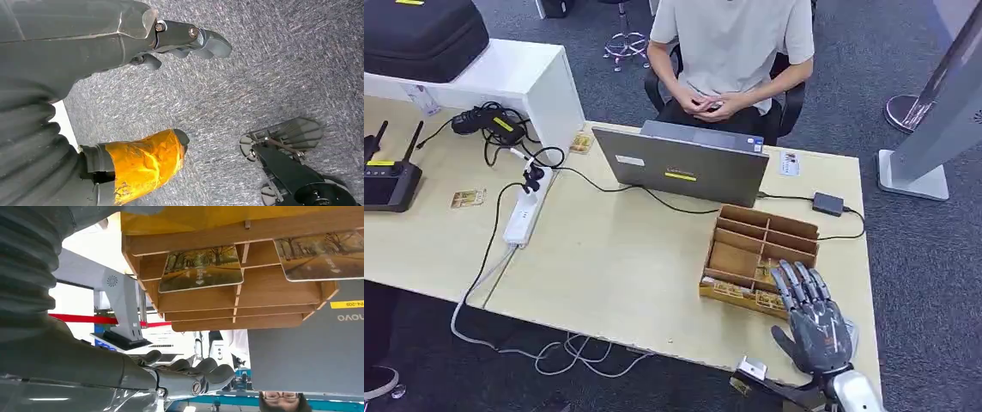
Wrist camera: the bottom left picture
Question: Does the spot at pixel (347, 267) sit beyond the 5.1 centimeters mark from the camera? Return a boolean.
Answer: true

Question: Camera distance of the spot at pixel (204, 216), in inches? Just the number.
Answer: 6.1

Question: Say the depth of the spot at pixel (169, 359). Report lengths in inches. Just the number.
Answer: 314.2

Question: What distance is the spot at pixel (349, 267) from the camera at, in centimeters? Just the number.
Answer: 11.3

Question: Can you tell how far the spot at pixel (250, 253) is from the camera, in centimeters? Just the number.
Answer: 18.0

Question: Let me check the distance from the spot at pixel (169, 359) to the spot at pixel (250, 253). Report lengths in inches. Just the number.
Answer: 319.8

